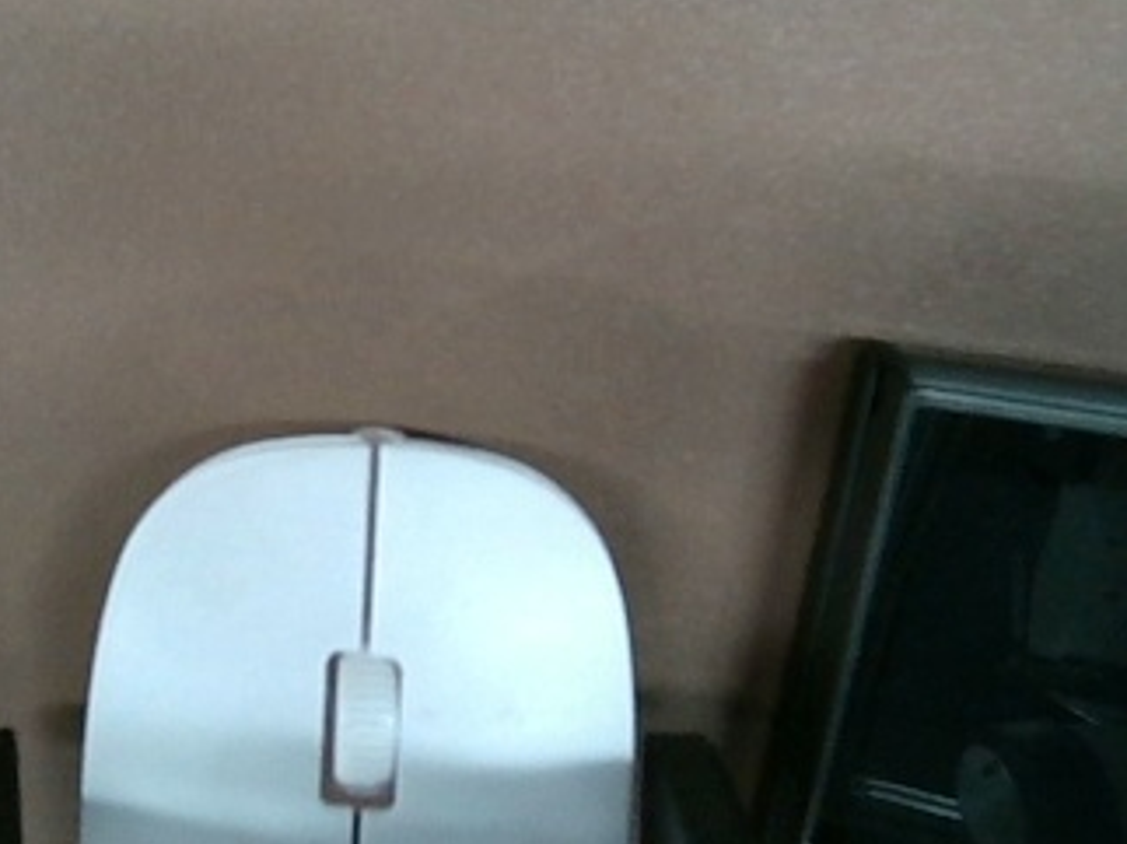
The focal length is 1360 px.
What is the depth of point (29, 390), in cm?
14.8
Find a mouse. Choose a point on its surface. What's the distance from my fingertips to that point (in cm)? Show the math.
Where the fingertips would meet: pixel (328, 840), depth ≈ 16.4 cm
Mouse: pixel (358, 716), depth ≈ 13.3 cm
Forward = object depth - fingertip depth = 13.3 - 16.4 = -3.1 cm
Right of the fingertips ≈ 0.5 cm
Down from the fingertips ≈ -2.4 cm
Distance = √(forward² + right² + down²) = √((-3.1)² + 0.5² + (-2.4)²) = 4.0 cm
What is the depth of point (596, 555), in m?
0.136
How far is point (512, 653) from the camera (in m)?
0.133
